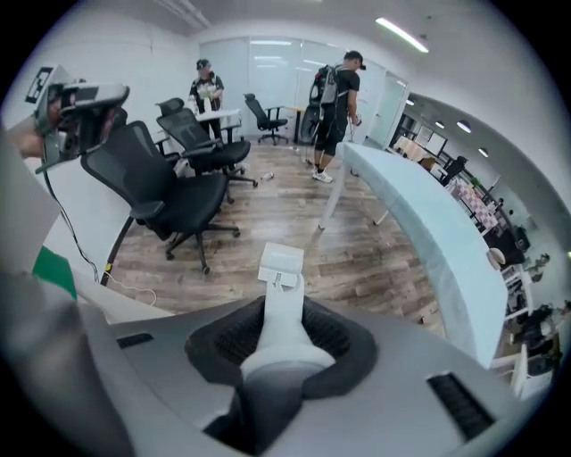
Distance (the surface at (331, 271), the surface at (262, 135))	3.308 metres
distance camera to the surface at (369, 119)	2.727 metres
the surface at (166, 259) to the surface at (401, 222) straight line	1.560 metres
